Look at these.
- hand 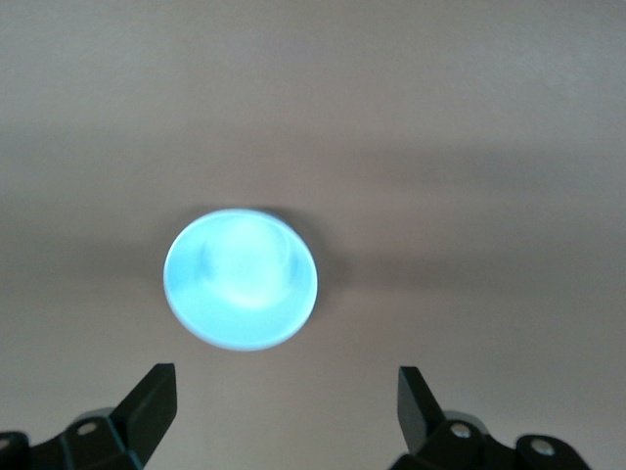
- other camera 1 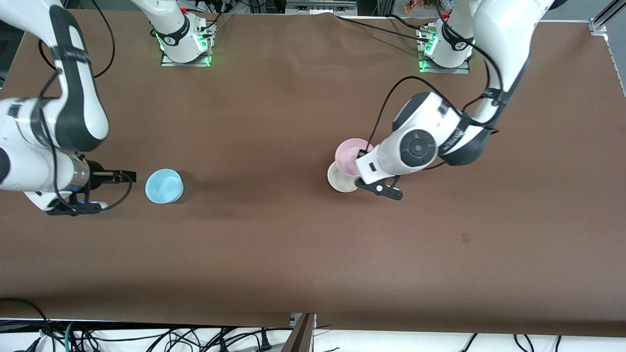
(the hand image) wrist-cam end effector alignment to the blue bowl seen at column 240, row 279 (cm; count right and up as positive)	[-5, 0]
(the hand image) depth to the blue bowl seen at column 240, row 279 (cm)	34
